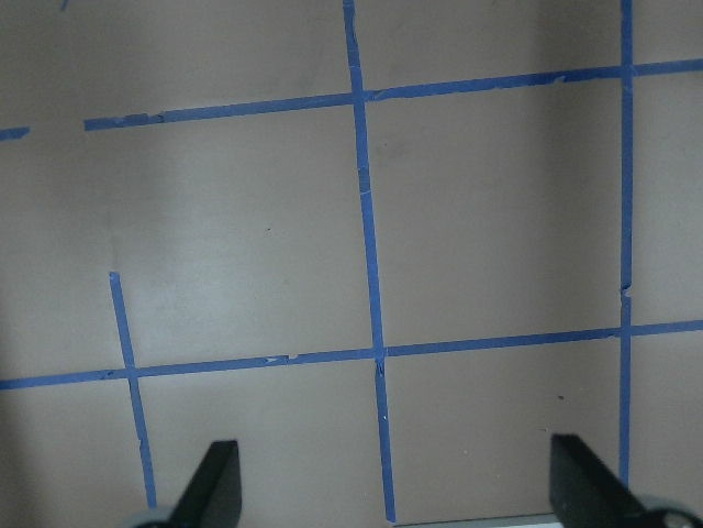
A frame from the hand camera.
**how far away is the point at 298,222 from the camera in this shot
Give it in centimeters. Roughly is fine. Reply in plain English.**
About 47 cm.

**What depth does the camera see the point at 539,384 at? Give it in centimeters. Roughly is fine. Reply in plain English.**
It's roughly 50 cm from the lens.

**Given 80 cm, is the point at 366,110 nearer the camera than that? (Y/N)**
Y

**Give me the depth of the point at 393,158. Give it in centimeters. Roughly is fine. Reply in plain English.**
It's 46 cm away.

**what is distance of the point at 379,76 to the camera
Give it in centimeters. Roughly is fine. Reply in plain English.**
It's 45 cm away.

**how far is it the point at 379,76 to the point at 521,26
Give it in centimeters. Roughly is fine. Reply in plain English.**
Somewhere around 13 cm.

